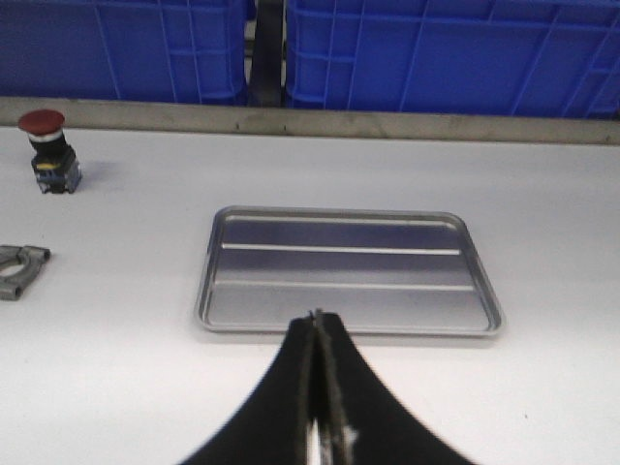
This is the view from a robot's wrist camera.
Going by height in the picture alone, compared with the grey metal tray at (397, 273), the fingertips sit lower.
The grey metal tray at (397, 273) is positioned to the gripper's right.
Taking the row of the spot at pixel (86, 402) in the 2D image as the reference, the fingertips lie above it.
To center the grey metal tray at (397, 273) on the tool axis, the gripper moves 0.074 m right and 0.110 m down.
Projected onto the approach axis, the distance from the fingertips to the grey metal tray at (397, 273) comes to 0.259 m.
